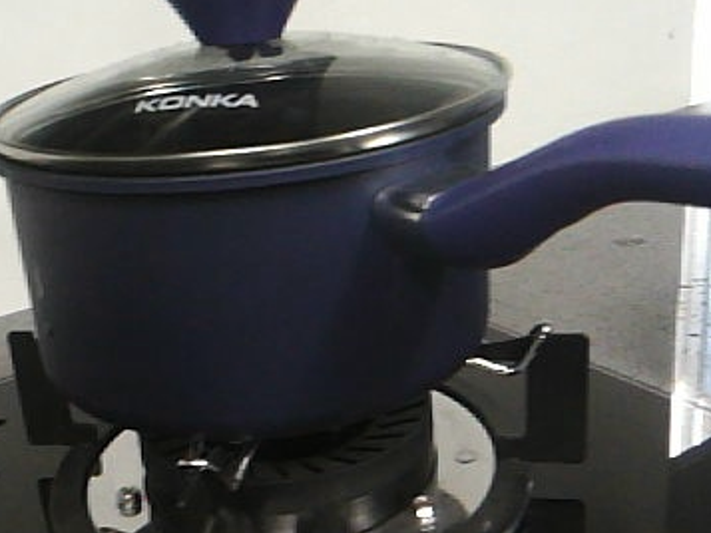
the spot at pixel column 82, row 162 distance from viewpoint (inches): 10.1
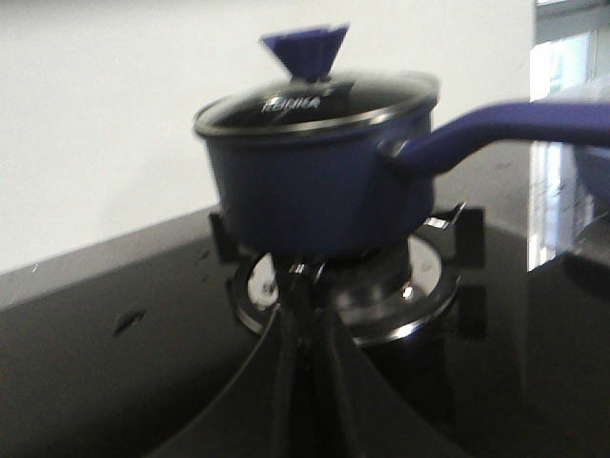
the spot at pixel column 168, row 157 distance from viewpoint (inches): 21.7
